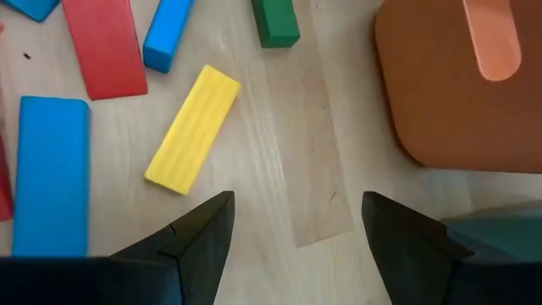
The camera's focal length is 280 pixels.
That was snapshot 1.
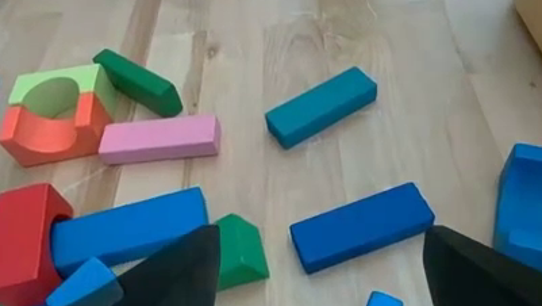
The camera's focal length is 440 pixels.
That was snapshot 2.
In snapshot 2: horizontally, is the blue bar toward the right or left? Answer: right
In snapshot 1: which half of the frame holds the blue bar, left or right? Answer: left
